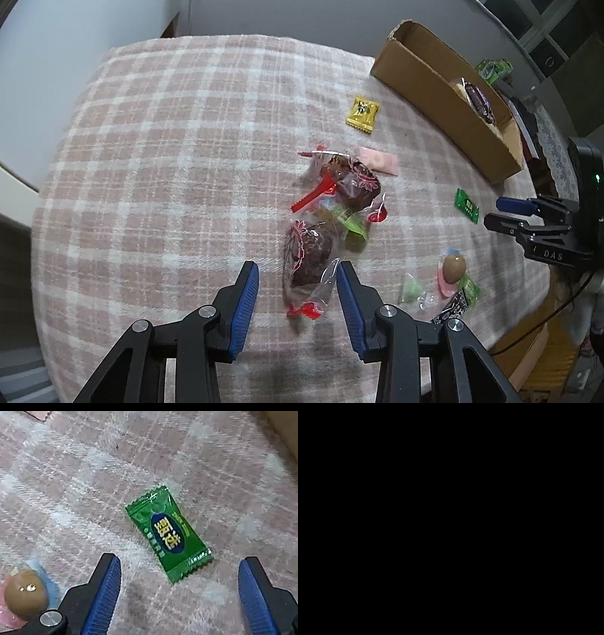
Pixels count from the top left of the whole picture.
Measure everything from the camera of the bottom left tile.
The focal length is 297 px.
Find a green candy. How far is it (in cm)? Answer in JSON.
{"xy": [169, 539], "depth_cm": 15.0}
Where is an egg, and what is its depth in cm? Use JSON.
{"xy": [25, 592], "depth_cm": 13.6}
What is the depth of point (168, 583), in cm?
14.8
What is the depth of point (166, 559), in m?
0.15
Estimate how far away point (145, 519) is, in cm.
15.4
